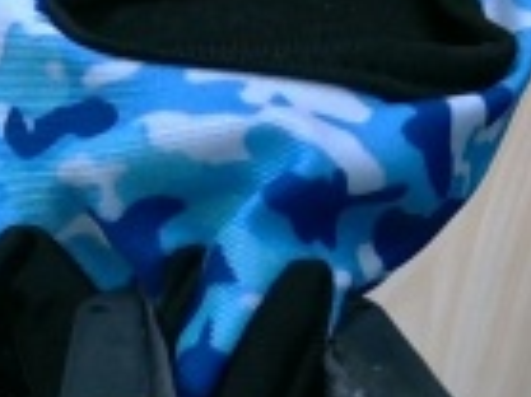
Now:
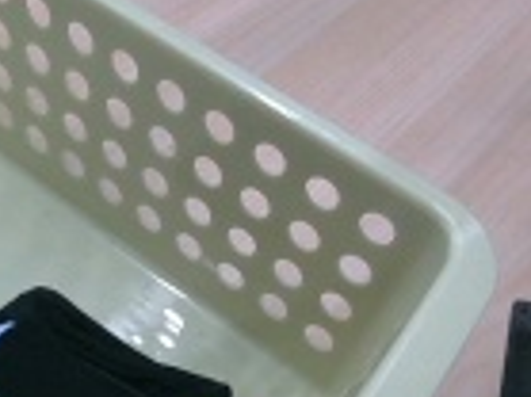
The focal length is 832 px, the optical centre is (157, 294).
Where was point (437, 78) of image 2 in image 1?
hidden
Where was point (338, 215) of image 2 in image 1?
out of view
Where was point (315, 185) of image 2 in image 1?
out of view
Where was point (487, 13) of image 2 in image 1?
hidden
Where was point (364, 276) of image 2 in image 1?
out of view
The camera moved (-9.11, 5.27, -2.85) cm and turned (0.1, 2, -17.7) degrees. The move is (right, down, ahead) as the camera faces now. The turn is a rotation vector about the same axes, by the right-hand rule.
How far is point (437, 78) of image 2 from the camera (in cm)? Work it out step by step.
In image 1: hidden, so can't triangulate
Depth by eye ~ 32.8 cm
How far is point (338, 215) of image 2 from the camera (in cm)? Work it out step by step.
In image 1: out of view, so can't triangulate
Depth by eye ~ 19.3 cm
